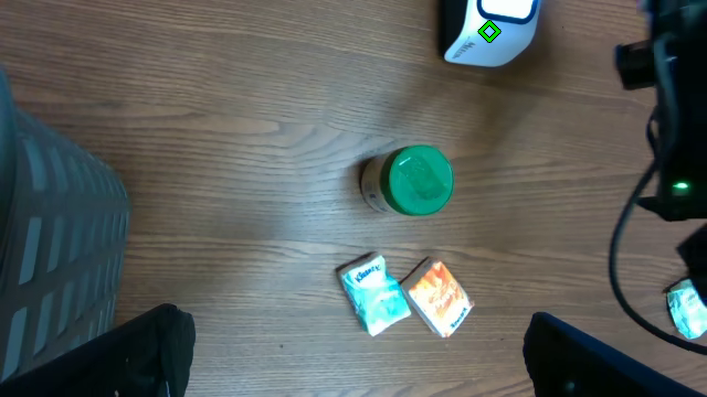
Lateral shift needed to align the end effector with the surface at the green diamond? right 14.2 centimetres
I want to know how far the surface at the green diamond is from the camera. roughly 37.5 centimetres
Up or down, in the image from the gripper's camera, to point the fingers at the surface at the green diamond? up
